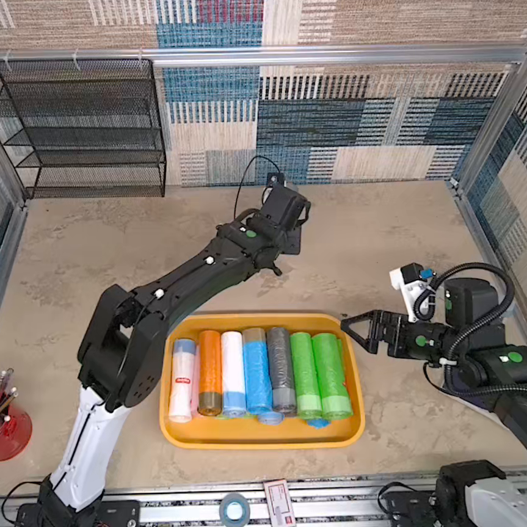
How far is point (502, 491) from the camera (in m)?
0.619
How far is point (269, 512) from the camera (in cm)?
76.0
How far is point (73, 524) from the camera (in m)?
0.637
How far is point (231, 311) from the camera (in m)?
0.953
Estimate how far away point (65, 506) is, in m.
0.634
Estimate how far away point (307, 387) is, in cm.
81.7
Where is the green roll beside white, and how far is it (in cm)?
(308, 393), 81.1 cm
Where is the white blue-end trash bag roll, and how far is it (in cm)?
(232, 350), 86.1 cm
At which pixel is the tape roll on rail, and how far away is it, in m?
(234, 524), 0.745 m
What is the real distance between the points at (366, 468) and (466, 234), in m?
0.632
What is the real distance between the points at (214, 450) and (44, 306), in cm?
48.0
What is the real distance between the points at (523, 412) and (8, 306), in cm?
96.4
